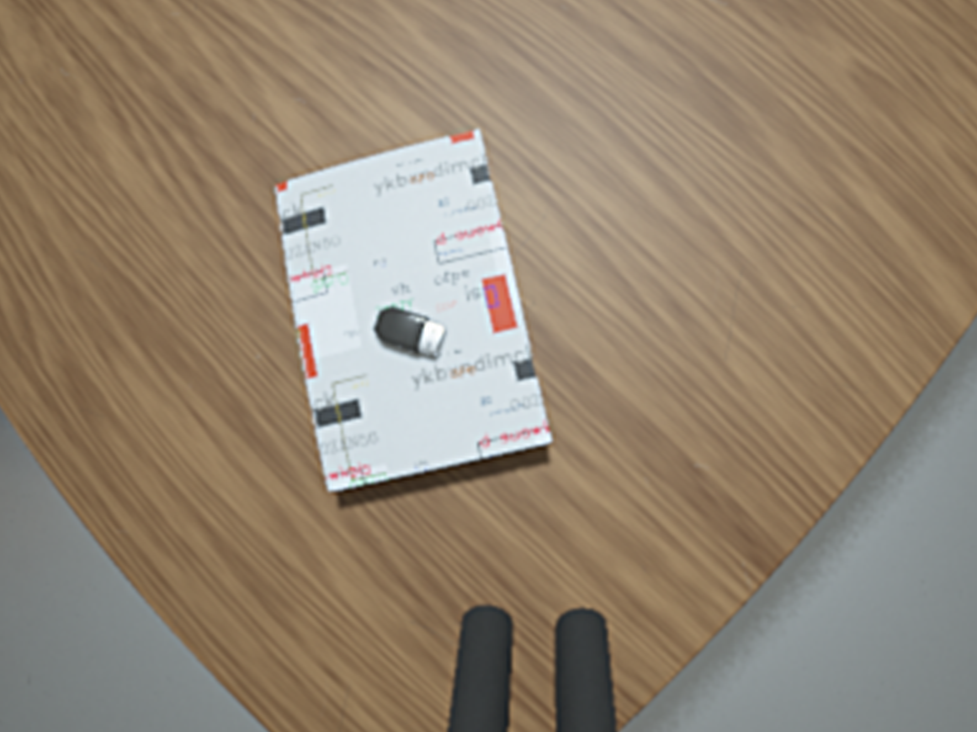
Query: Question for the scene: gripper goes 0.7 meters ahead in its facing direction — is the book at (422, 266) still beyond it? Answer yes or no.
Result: No.
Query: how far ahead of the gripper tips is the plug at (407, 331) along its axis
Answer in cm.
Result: 25.7 centimeters.
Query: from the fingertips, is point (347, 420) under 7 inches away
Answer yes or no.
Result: No.
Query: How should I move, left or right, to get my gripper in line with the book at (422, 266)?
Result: Left.
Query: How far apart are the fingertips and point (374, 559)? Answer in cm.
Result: 29.4 centimeters.
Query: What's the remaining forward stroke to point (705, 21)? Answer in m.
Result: 0.389 meters.
